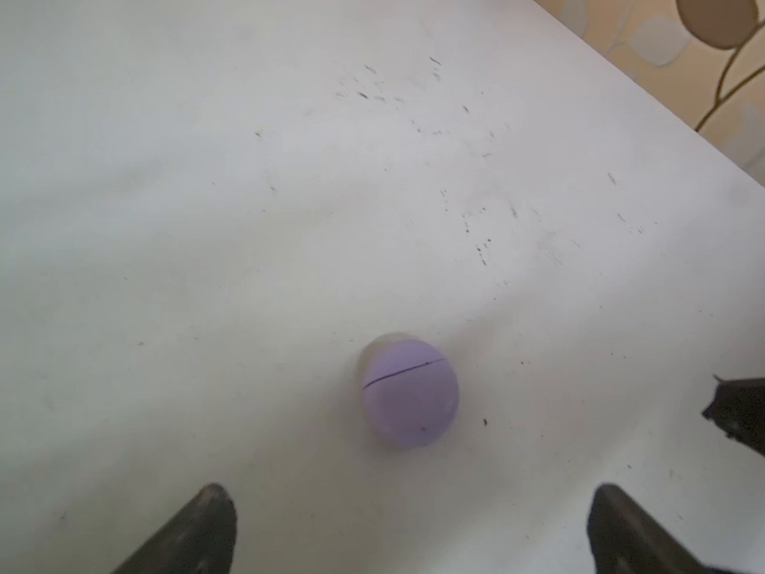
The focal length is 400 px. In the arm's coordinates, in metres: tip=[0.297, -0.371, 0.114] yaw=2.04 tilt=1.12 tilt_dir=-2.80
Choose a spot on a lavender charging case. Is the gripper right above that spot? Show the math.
Lavender charging case: at (410, 395)
Where the gripper would land: (353, 549)
Gap right in the image ~ 0.019 m
Gap up in the image ~ 0.058 m
Image right, in the arm's axes = (cos(yaw), sin(yaw)) = (cos(2.04), sin(2.04)) = (-0.452, 0.892)
Image up, in the arm's axes = (-sin(yaw), cos(yaw)) = (-0.892, -0.452)
Move = gap right * image right + gap up * image up = 0.019 * (-0.452, 0.892) + 0.058 * (-0.892, -0.452) = (-0.060, -0.009) m
New position = tip + move = (0.297, -0.371) + (-0.060, -0.009) = (0.237, -0.380) m
Distance to move = sqrt((-0.060)**2 + (-0.009)**2) = 0.061 m
Lined up (within 0.02 m)? 0.061 >= 0.02, so no
